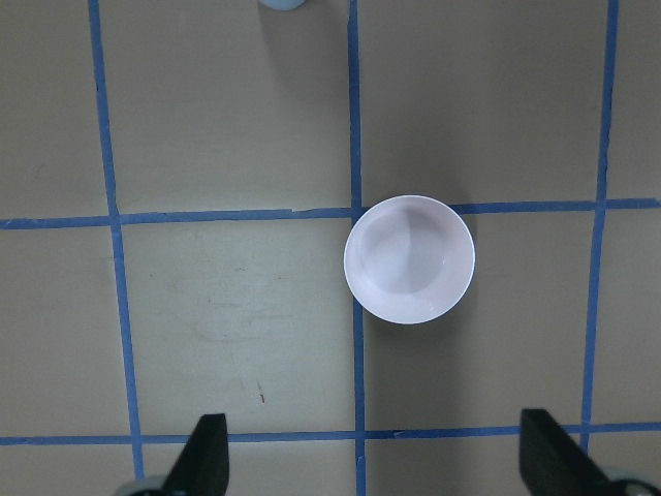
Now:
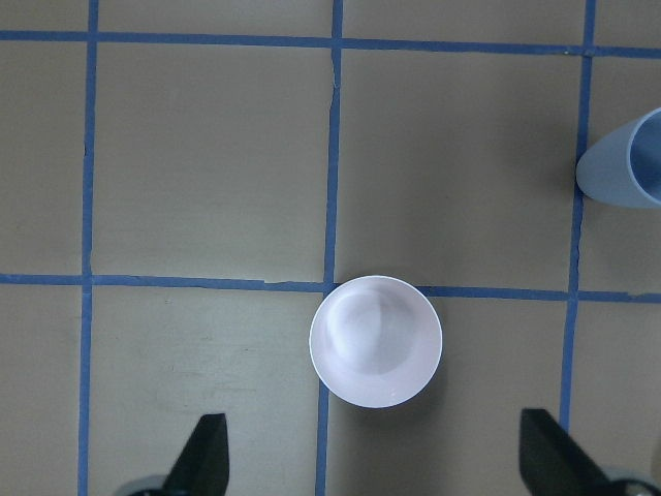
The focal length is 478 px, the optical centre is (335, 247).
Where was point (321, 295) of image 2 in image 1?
[350, 219]
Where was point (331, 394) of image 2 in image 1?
[365, 313]
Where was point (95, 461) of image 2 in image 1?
[143, 392]
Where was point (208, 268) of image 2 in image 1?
[235, 200]
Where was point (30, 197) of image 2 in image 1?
[46, 139]
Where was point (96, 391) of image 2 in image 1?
[137, 327]
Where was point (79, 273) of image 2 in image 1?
[105, 213]
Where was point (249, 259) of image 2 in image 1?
[275, 189]
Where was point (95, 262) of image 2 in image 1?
[121, 202]
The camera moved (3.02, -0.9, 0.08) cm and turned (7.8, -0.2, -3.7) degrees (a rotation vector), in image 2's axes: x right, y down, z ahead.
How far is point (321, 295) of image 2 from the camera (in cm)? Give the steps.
Same point in image 1: (350, 219)
Lens distortion: small
With the camera's turn undone = (350, 219) rotated by (-7.8, 0.2, 3.7) degrees = (351, 285)
Shift in x = 351 - 321 = 30 px
Pixels from centre = 351 - 335 = 16 px
Depth = (focal length * move right - pixels from centre * move ahead) / shift = (478 * 3.02 - 16 * 0.08) / 30 = (1443.56 - 1.28) / 30 = 1442.28 / 30 = 48.1 cm
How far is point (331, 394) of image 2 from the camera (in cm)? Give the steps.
Same point in image 1: (365, 313)
Lens distortion: small
With the camera's turn undone = (365, 313) rotated by (-7.8, 0.2, 3.7) degrees = (361, 383)
Shift in x = 361 - 331 = 30 px
Pixels from centre = 361 - 335 = 26 px
Depth = (focal length * move right - pixels from centre * move ahead) / shift = (478 * 3.02 - 26 * 0.08) / 30 = (1443.56 - 2.08) / 30 = 1441.48 / 30 = 48.0 cm
